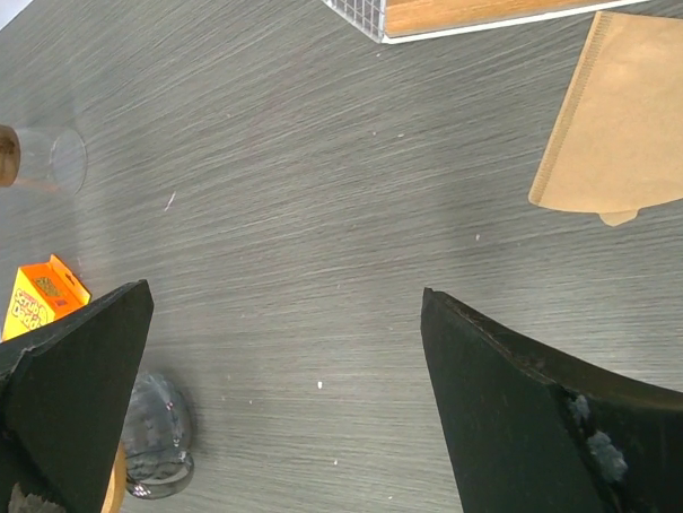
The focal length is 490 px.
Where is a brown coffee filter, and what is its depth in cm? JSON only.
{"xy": [660, 133], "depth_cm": 26.2}
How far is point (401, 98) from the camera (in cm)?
35.2
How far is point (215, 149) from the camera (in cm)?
46.4
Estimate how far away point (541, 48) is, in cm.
29.8
